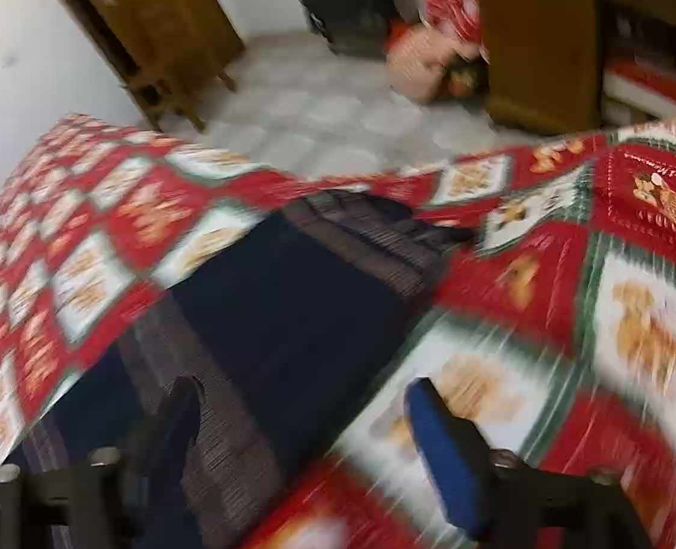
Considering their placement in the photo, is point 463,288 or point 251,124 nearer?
point 463,288

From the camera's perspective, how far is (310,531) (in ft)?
0.419

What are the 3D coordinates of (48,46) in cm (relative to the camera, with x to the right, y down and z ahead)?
(-156.3, -131.3, 125.5)

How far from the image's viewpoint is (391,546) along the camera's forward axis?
0.115 metres

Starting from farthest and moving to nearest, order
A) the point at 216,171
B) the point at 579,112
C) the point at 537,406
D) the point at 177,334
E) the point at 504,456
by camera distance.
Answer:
the point at 579,112, the point at 216,171, the point at 177,334, the point at 537,406, the point at 504,456

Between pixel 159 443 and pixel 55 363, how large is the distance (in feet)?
0.941

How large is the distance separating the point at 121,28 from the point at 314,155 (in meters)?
1.453

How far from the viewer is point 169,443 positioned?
0.249 feet

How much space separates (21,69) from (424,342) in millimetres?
2311

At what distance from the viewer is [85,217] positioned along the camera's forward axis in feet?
1.249

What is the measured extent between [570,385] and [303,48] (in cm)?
226.9

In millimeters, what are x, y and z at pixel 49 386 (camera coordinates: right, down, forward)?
(-259, 102, 245)

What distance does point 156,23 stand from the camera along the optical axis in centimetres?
149.9

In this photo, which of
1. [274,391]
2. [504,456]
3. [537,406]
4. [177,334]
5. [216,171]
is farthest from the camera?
[216,171]

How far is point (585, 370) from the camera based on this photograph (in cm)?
11.4

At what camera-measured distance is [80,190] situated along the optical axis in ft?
1.415

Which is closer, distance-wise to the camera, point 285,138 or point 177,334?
point 177,334

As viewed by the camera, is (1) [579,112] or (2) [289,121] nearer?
(1) [579,112]

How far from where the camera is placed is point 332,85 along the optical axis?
1503 millimetres

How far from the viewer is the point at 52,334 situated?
0.920 feet

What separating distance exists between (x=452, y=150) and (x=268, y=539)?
1.128 metres

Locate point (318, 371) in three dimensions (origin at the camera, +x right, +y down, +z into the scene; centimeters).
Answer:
(-0.8, 4.5, 16.5)

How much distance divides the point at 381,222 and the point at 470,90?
45.41 inches
